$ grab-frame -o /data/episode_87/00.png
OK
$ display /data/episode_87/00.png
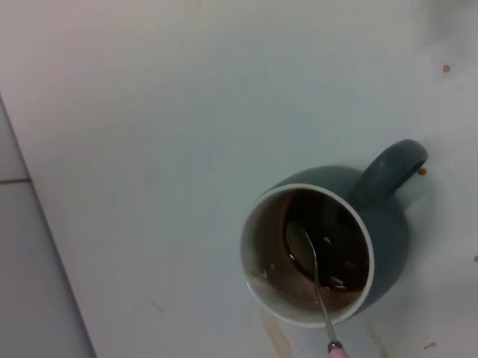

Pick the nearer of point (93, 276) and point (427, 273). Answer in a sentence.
Checking point (93, 276) against point (427, 273), the one with less depth is point (427, 273).
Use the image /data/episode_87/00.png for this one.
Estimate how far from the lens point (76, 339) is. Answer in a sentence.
The image puts point (76, 339) at a depth of 44.9 cm.
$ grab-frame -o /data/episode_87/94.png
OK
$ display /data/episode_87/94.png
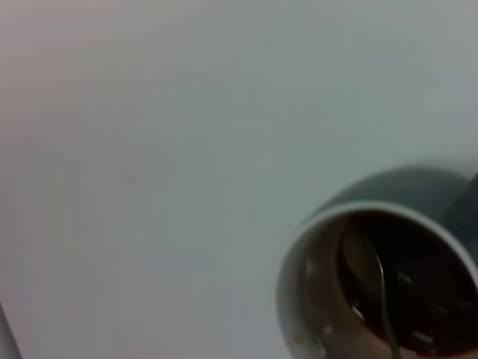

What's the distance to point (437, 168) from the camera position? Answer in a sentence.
The image puts point (437, 168) at a depth of 28.1 cm.
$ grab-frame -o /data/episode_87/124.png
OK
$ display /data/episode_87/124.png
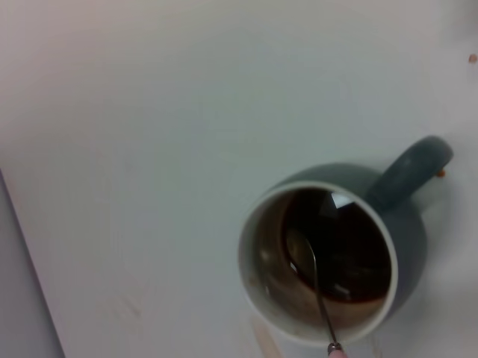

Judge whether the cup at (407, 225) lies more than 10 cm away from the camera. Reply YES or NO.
YES
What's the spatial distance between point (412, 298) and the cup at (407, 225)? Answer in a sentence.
As the crow flies, point (412, 298) to the cup at (407, 225) is 6.7 cm.
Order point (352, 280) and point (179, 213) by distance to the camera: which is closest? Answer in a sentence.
Of point (352, 280) and point (179, 213), nearest the camera position is point (352, 280).
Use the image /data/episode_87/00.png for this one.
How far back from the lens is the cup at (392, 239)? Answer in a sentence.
The camera sees the cup at (392, 239) at a depth of 25.9 cm.
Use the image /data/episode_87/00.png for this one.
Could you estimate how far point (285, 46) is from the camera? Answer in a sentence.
The camera sees point (285, 46) at a depth of 33.0 cm.
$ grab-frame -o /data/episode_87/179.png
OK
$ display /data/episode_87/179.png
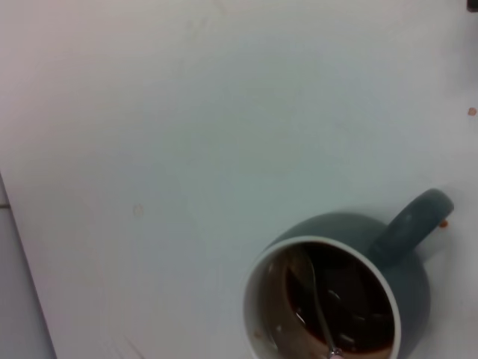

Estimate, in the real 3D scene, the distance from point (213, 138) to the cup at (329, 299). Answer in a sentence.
The 3D distance between point (213, 138) and the cup at (329, 299) comes to 13.8 cm.
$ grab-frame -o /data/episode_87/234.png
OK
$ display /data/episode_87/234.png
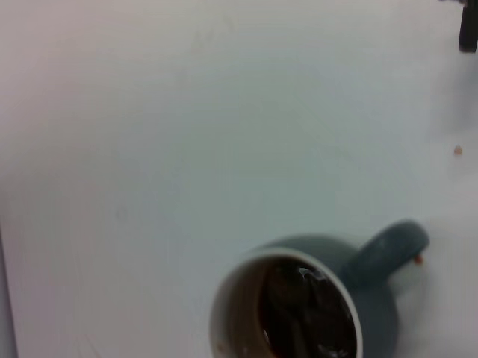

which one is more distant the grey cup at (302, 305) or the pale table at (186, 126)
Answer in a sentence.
For the grey cup at (302, 305) versus the pale table at (186, 126), the deeper object is the pale table.
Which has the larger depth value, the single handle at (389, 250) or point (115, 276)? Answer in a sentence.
In this photo, of the single handle at (389, 250) and point (115, 276), the more distant one is point (115, 276).
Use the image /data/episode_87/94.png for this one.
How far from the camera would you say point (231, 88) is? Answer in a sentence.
Measured from the camera, point (231, 88) is 33.0 cm away.
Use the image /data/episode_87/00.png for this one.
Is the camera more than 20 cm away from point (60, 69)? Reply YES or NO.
YES
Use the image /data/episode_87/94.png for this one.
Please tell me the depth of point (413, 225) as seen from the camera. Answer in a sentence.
The camera's distance to point (413, 225) comes out to 28.1 cm.
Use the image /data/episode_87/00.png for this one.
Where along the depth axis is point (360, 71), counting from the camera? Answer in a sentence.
The estimated depth of point (360, 71) from the camera is 30.6 cm.
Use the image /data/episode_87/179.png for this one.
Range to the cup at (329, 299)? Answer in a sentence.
From where the picture was taken, the cup at (329, 299) is about 28.8 cm away.
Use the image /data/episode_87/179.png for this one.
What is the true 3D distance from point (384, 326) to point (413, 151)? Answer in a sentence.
Between point (384, 326) and point (413, 151), the distance is 10.6 cm.
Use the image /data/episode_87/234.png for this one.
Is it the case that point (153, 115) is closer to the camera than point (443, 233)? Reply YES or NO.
NO
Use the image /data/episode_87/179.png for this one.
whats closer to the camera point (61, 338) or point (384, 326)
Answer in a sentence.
Out of point (61, 338) and point (384, 326), closest to the camera is point (384, 326).
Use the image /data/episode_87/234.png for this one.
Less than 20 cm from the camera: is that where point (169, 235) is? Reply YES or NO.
NO
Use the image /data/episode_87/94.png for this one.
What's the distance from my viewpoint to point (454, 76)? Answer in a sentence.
Point (454, 76) appears at a camera distance of 27.3 cm.
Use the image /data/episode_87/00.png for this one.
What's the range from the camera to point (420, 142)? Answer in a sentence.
The camera's distance to point (420, 142) comes out to 29.1 cm.
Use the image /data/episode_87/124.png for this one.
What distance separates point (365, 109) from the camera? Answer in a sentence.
The image puts point (365, 109) at a depth of 27.7 cm.
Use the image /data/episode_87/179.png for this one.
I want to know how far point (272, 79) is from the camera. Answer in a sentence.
From the look of it, point (272, 79) is 31.3 cm from the camera.
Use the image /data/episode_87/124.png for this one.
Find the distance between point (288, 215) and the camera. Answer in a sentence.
Looking through the camera, point (288, 215) is about 28.8 cm away.
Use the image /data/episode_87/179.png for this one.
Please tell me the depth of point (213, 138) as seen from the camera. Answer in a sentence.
The camera is separated from point (213, 138) by 33.5 cm.
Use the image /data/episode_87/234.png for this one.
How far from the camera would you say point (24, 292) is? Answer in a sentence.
The distance between the lens and point (24, 292) is 40.8 cm.
